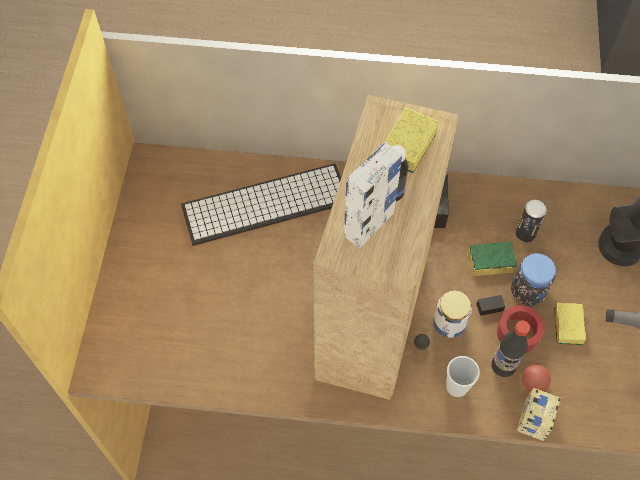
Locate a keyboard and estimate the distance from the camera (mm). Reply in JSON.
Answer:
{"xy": [261, 204], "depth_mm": 2323}

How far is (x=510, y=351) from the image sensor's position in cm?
197.9

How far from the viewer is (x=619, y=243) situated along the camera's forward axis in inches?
87.18

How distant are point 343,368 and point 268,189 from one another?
595mm

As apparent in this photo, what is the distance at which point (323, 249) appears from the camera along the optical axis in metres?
1.60

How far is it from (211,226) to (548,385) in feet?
3.07

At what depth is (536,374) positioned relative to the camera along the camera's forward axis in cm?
203.7

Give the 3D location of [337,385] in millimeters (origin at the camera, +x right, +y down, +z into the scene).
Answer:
(42, 348, 2090)

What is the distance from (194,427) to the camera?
292.4 centimetres

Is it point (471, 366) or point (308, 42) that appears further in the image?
point (308, 42)

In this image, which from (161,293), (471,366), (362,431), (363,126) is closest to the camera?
(363,126)

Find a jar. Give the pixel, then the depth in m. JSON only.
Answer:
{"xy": [452, 313], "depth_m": 2.064}

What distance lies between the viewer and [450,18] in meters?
3.83

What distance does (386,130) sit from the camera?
1.73 metres

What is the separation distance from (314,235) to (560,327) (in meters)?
0.66

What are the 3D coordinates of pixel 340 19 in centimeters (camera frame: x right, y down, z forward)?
(9.0, -96.6, 382.4)

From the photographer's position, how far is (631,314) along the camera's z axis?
204.0 centimetres

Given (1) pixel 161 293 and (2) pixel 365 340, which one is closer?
(2) pixel 365 340

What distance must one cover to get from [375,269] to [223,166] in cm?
94.0
